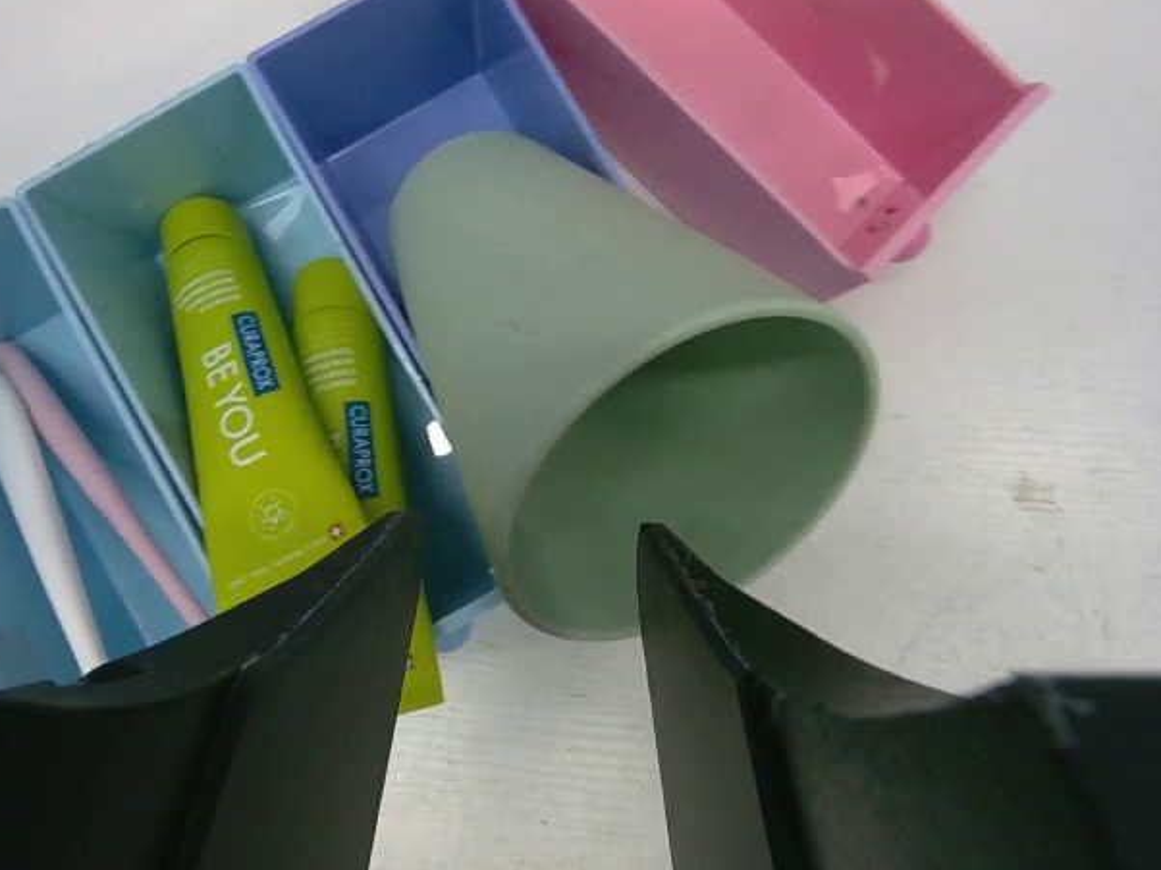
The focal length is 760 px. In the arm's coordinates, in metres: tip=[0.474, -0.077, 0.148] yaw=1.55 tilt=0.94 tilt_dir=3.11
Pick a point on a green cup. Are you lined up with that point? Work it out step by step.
Green cup: at (587, 435)
Spot straight below the gripper: (525, 535)
Offset right in the picture ≈ 0.015 m
Offset up in the picture ≈ 0.023 m
Picture right, in the arm's axes = (cos(yaw), sin(yaw)) = (cos(1.55), sin(1.55)) = (0.021, 1.000)
Picture up, in the arm's axes = (-sin(yaw), cos(yaw)) = (-1.000, 0.021)
Move = offset right · picture right + offset up · picture up = 0.015 · (0.021, 1.000) + 0.023 · (-1.000, 0.021) = (-0.023, 0.015) m
Target = tip + move = (0.474, -0.077) + (-0.023, 0.015) = (0.451, -0.062) m
Length of the move = √((-0.023)² + 0.015²) = 0.027 m
Lined up (within 0.02 m)? 0.027 ≥ 0.02, so no
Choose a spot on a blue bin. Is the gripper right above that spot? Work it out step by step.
Blue bin: at (0, 294)
Spot straight below the gripper: (525, 535)
Offset right in the picture ≈ -0.172 m
Offset up in the picture ≈ 0.070 m
Picture right, in the arm's axes = (cos(yaw), sin(yaw)) = (cos(1.55), sin(1.55)) = (0.021, 1.000)
Picture up, in the arm's axes = (-sin(yaw), cos(yaw)) = (-1.000, 0.021)
Move = offset right · picture right + offset up · picture up = -0.172 · (0.021, 1.000) + 0.070 · (-1.000, 0.021) = (-0.074, -0.171) m
Target = tip + move = (0.474, -0.077) + (-0.074, -0.171) = (0.400, -0.248) m
Length of the move = √((-0.074)² + (-0.171)²) = 0.186 m
Lined up (within 0.02 m)? 0.186 ≥ 0.02, so no
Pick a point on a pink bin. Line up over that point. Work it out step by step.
Pink bin: at (801, 116)
Spot straight below the gripper: (525, 535)
Offset right in the picture ≈ 0.096 m
Offset up in the picture ≈ 0.146 m
Picture right, in the arm's axes = (cos(yaw), sin(yaw)) = (cos(1.55), sin(1.55)) = (0.021, 1.000)
Picture up, in the arm's axes = (-sin(yaw), cos(yaw)) = (-1.000, 0.021)
Move = offset right · picture right + offset up · picture up = 0.096 · (0.021, 1.000) + 0.146 · (-1.000, 0.021) = (-0.144, 0.099) m
Target = tip + move = (0.474, -0.077) + (-0.144, 0.099) = (0.330, 0.022) m
Length of the move = √((-0.144)² + 0.099²) = 0.175 m
Lined up to begin with (within 0.02 m)? 0.175 ≥ 0.02, so no
